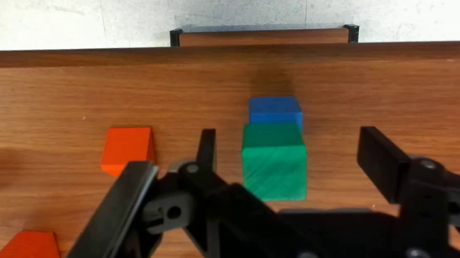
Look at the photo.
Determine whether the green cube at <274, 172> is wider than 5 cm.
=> No
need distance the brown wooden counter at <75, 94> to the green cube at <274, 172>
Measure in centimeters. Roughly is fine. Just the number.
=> 14
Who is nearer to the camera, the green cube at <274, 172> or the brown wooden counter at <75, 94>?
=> green cube
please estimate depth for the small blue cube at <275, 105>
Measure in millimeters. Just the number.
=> 182
